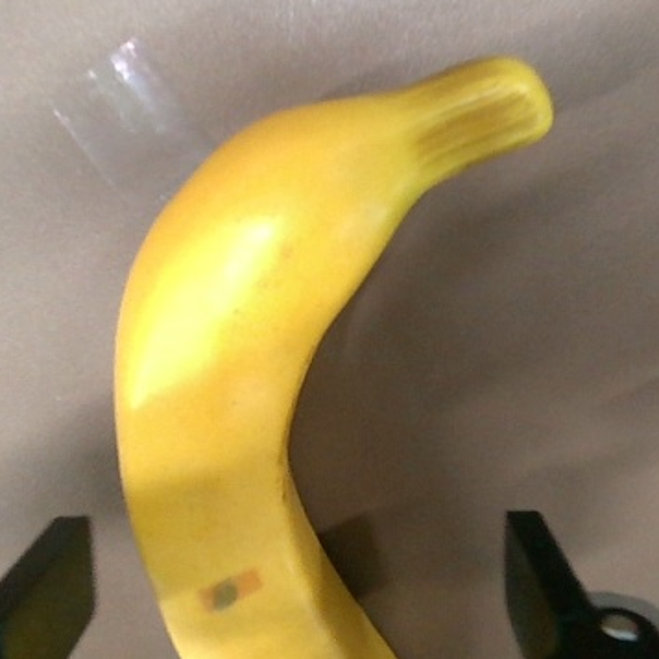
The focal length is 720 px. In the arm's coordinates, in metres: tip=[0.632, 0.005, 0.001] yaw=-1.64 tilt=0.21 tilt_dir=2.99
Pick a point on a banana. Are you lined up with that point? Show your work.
Banana: pixel (248, 366)
Going straight down, the gripper lands at: (302, 531)
Gap right in the image: about -0.006 m
Gap up in the image: about 0.054 m
Image right, in the arm's axes = (cos(yaw), sin(yaw)) = (cos(-1.64), sin(-1.64)) = (-0.069, -0.998)
Image up, in the arm's axes = (-sin(yaw), cos(yaw)) = (0.998, -0.069)
Move = gap right * image right + gap up * image up = -0.006 * (-0.069, -0.998) + 0.054 * (0.998, -0.069) = (0.054, 0.002) m
Goal = tip + move = (0.632, 0.005) + (0.054, 0.002) = (0.686, 0.007) m
Length of the move = sqrt(0.054^2 + 0.002^2) = 0.054 m
Lined up (within 0.02 m)? 0.054 >= 0.02, so no
